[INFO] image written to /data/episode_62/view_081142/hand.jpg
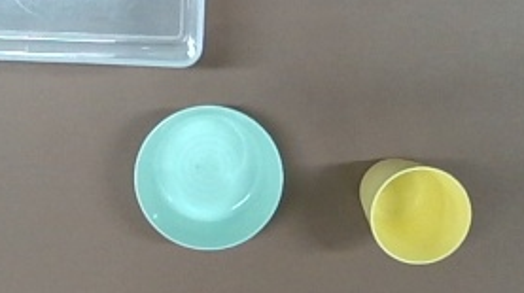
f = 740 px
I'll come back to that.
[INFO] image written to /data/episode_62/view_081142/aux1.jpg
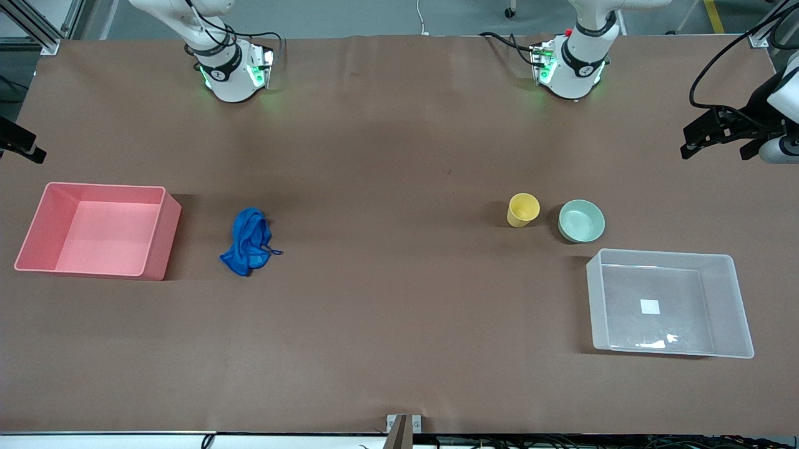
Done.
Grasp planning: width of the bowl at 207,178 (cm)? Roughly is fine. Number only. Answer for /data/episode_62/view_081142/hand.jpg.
13
